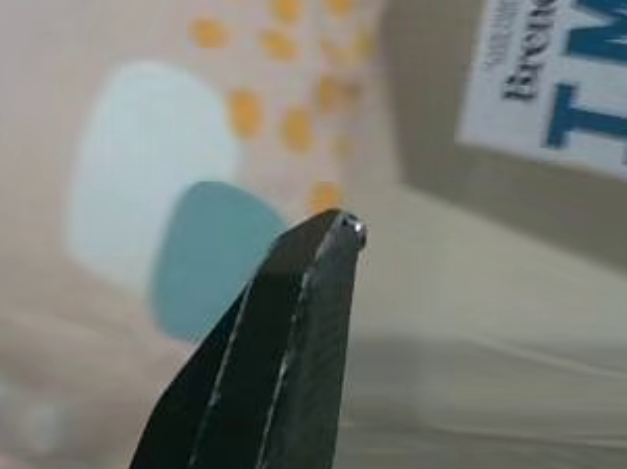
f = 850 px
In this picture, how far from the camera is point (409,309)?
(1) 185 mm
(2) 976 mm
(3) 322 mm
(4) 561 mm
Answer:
(3)
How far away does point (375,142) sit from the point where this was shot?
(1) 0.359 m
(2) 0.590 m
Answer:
(1)
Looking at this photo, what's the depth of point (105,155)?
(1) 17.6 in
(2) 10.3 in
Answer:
(2)
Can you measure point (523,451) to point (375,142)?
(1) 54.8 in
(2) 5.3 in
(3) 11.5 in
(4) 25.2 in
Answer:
(2)
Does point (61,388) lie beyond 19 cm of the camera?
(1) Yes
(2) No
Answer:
(1)
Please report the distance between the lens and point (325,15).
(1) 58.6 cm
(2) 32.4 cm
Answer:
(2)
